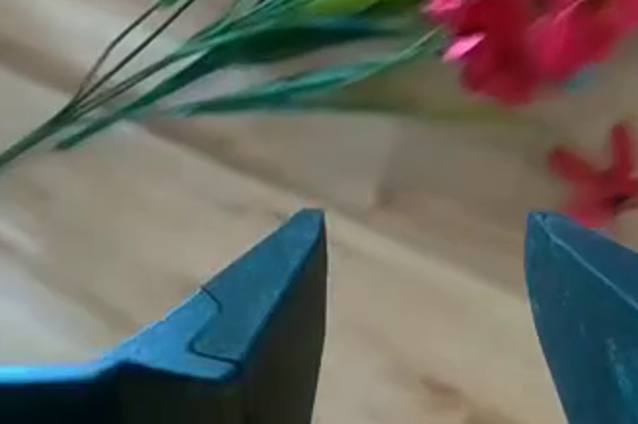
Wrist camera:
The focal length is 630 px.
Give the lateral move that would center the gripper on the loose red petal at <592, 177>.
right 0.057 meters
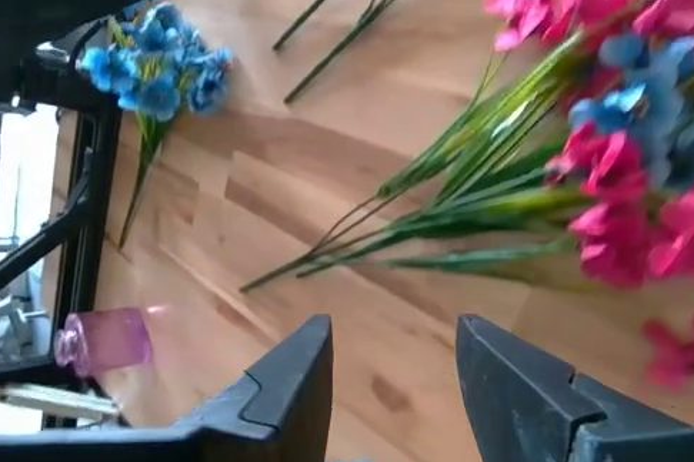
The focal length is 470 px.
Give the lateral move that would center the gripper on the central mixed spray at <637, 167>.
right 0.096 meters
